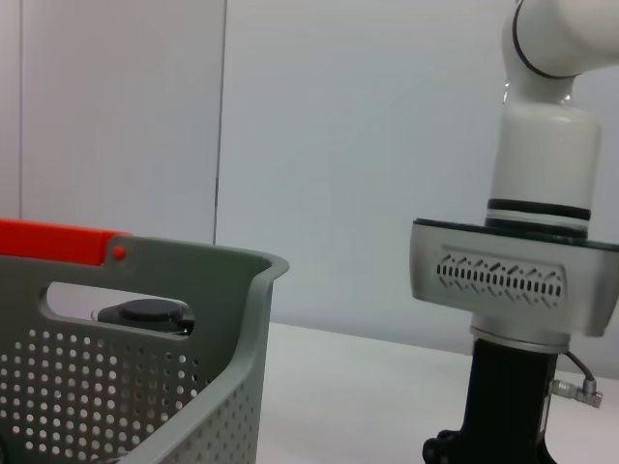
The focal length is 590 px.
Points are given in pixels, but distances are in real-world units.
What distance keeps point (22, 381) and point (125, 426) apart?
3.04 inches

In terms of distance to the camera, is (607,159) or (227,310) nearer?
(227,310)

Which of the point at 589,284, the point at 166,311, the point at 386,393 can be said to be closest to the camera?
the point at 589,284

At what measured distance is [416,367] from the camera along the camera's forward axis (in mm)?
697

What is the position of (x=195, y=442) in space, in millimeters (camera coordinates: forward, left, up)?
(229, 41, -80)

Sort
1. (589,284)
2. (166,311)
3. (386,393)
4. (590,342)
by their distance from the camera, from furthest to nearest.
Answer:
(590,342) → (386,393) → (166,311) → (589,284)

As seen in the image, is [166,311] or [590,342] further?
[590,342]

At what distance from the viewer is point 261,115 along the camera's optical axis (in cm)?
82.6

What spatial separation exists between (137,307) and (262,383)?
17.4 centimetres

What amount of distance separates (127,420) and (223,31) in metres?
0.589

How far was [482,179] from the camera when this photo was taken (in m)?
0.761

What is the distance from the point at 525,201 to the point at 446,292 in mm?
69

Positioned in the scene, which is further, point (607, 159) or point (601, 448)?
point (607, 159)

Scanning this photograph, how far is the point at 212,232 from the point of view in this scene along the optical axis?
33.72 inches

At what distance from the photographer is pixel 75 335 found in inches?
15.42

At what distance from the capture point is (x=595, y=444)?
545 mm

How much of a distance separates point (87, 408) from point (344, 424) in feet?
0.790

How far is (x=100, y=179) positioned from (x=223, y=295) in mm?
591

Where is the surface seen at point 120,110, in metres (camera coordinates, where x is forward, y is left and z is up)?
(0.854, 0.263, 0.179)

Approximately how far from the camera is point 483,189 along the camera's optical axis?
0.762 metres

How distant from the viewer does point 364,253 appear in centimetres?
81.3

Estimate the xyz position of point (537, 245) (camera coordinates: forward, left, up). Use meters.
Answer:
(0.315, -0.124, -0.005)

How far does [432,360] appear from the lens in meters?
0.728
